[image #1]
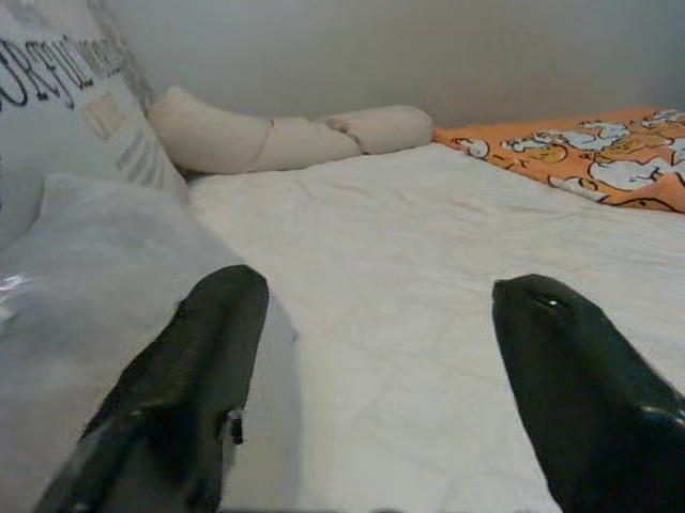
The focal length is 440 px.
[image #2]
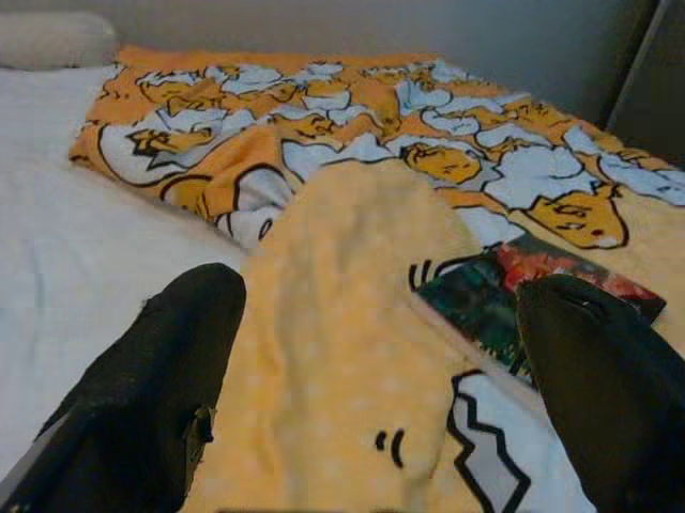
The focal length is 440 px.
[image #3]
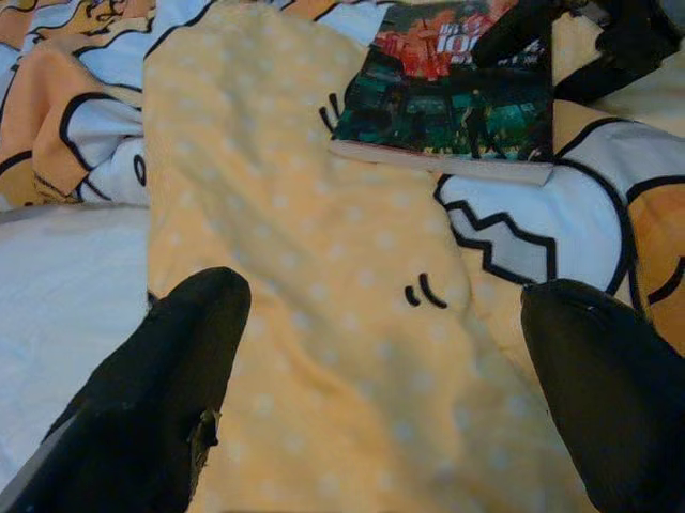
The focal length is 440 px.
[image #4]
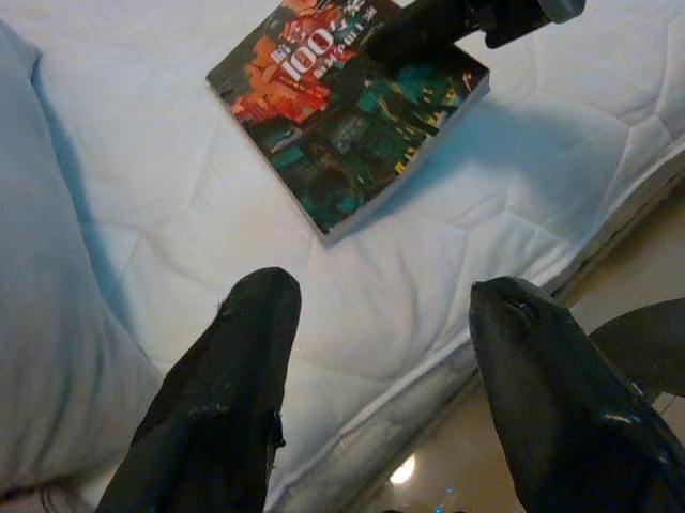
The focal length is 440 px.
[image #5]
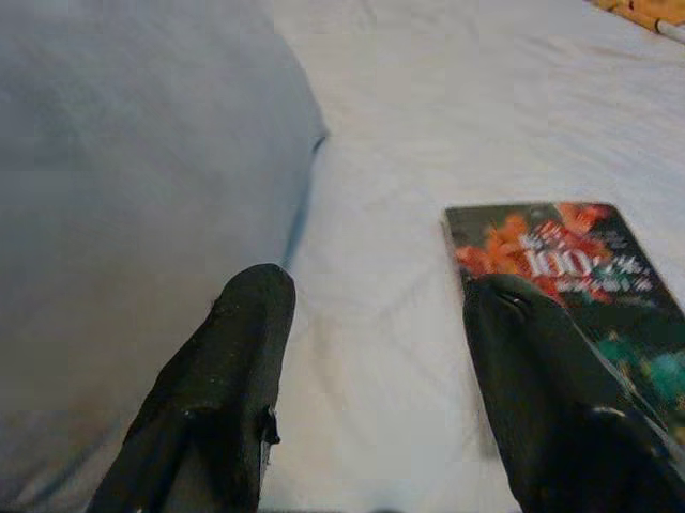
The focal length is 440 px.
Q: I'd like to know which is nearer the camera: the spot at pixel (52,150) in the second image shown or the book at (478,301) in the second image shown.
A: book at (478,301) in the second image shown
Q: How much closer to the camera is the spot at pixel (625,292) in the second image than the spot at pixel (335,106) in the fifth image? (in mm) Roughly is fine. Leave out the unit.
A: 157
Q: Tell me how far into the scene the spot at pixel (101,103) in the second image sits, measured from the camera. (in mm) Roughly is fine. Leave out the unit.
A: 796
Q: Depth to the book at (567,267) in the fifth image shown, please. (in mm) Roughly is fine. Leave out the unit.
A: 331
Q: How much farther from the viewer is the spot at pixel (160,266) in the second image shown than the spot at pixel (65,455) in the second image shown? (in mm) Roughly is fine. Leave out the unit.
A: 376
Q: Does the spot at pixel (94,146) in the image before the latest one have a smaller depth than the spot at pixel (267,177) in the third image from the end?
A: No
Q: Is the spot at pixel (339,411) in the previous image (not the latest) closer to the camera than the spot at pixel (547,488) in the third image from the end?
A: No
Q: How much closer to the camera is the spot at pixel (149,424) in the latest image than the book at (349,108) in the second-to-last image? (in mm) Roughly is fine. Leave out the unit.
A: 258
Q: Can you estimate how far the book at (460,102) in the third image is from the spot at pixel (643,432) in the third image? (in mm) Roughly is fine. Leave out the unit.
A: 268
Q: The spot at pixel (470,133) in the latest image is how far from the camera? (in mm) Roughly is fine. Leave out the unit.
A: 509
